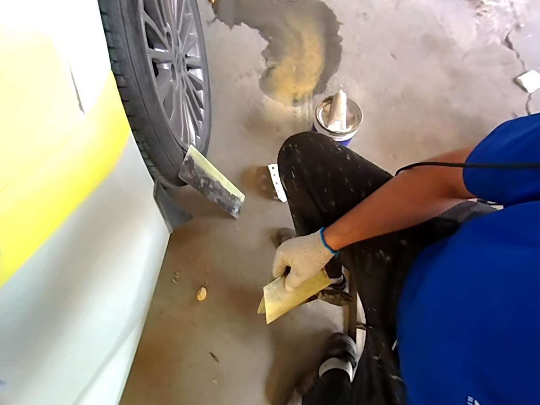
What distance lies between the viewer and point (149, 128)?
1.480 ft

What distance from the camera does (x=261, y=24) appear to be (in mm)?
1075

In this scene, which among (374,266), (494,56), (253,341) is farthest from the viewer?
(494,56)

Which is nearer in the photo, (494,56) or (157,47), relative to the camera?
(157,47)

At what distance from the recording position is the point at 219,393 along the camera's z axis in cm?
69.9

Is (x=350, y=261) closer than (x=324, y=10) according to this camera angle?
Yes

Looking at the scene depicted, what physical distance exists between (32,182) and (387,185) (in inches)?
17.59

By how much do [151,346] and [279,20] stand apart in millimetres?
1303

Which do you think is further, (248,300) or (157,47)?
(248,300)

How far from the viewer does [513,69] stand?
1.061m

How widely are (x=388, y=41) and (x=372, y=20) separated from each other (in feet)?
0.434

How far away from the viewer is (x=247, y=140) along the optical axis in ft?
3.137

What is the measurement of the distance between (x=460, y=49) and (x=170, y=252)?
1.418m

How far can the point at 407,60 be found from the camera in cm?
104.8

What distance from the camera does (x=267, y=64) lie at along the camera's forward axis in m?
1.043

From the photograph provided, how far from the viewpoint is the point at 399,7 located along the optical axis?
3.663 feet

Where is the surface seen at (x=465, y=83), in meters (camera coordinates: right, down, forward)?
(0.787, -0.477, 1.009)

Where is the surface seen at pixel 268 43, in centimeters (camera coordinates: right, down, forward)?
(-0.6, -66.8, 105.3)

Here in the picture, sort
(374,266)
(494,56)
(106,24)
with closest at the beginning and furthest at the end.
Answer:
(106,24) < (374,266) < (494,56)

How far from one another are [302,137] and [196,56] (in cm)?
58.2

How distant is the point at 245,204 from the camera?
86.2 cm

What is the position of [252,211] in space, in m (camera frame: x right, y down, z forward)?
(-0.059, 0.031, 0.860)

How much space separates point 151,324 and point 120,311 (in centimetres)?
31.7
